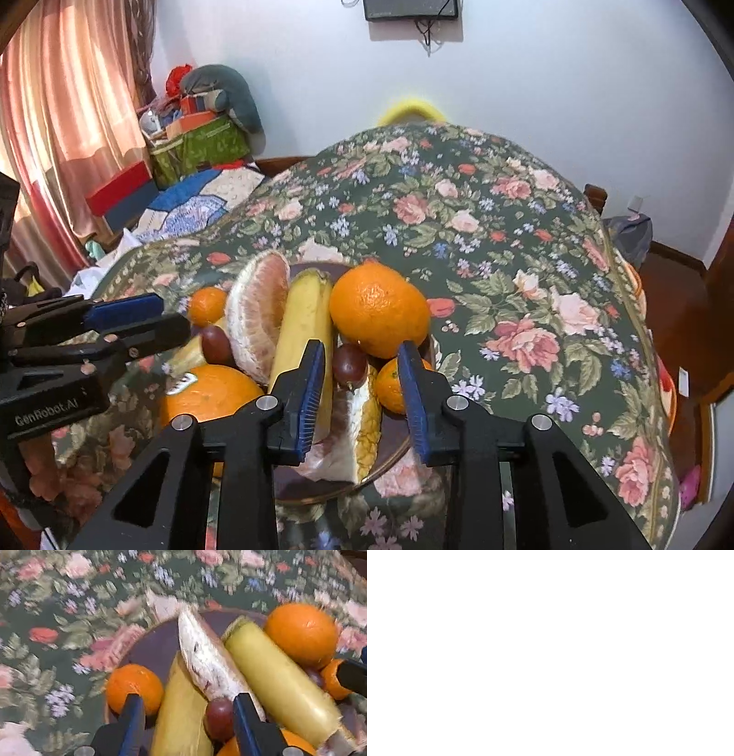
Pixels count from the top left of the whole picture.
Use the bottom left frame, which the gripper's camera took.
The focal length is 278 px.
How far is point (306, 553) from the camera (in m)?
0.428
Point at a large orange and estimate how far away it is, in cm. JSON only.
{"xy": [301, 636], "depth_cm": 19.2}
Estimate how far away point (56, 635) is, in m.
0.236
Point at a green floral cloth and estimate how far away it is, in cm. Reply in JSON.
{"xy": [18, 665], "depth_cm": 19.2}
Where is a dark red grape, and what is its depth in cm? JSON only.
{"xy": [220, 713], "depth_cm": 14.7}
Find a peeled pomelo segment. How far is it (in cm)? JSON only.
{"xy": [213, 656], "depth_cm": 16.7}
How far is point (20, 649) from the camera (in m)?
0.208
